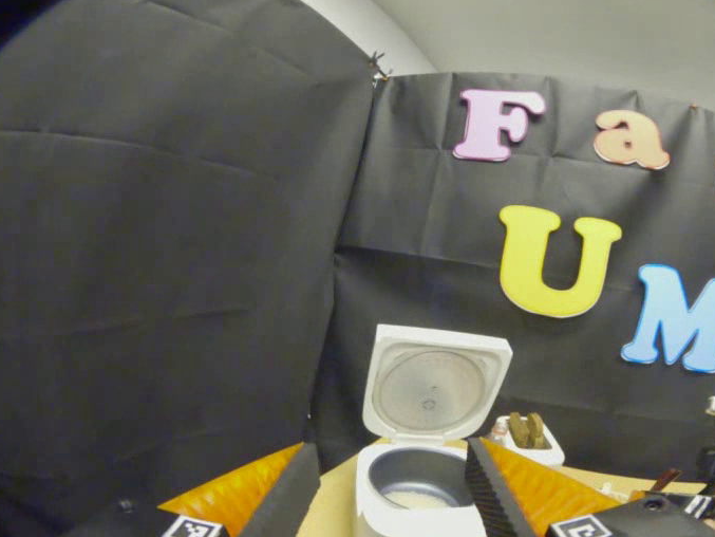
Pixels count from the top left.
How far away does the white rice cooker at [418, 536] sit from the point where this was shot? -> 0.297 m
Which has more distance from the camera: the surface at [328, 205] or the surface at [500, 252]? -> the surface at [328, 205]
Measure the straight-line distance from the white rice cooker at [418, 536] to the surface at [367, 127]. -> 1.447 m
The surface at [530, 191] and the surface at [350, 279]: which is further from the camera? -> the surface at [350, 279]
Find the real distance, not the image one, between the surface at [530, 191] and the surface at [328, 205]. -> 0.672 m
What is the depth value of the surface at [367, 127]? -> 1.290 m
what depth is the surface at [167, 386] at -> 0.706 m
